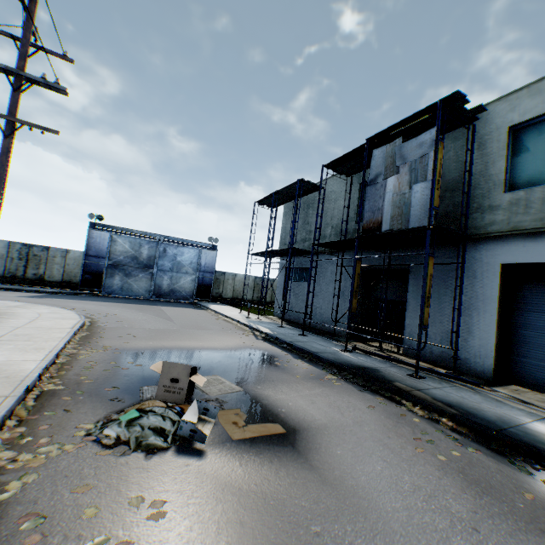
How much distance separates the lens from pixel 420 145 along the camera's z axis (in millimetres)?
9445

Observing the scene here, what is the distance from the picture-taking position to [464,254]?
9.54 m

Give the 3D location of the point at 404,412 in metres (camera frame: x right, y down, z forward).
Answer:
(2.89, 3.08, 6.00)

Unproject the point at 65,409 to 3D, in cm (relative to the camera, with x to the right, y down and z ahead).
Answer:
(-334, 220, 439)

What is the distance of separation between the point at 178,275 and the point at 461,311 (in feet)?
78.5

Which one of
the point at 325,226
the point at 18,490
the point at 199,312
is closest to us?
the point at 18,490

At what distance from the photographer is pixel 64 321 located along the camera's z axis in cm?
1021

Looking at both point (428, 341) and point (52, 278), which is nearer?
point (428, 341)

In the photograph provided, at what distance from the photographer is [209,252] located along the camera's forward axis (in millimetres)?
28797

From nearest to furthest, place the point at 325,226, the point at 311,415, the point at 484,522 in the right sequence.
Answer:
the point at 484,522
the point at 311,415
the point at 325,226

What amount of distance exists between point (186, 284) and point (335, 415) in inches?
968

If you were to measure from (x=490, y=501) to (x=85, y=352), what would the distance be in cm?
885

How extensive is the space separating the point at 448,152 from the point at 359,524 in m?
13.0

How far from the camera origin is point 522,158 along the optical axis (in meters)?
9.22

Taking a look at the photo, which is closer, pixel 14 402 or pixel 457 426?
pixel 14 402

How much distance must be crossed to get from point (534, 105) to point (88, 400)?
48.4 feet

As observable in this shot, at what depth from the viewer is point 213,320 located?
54.8 feet

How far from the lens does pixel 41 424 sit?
3930 mm

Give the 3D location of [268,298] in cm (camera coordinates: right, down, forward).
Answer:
(-46, 310, 3250)

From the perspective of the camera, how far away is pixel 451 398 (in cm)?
670

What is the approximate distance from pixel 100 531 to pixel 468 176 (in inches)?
497

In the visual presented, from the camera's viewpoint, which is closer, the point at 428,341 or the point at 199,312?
the point at 428,341

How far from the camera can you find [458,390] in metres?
7.50
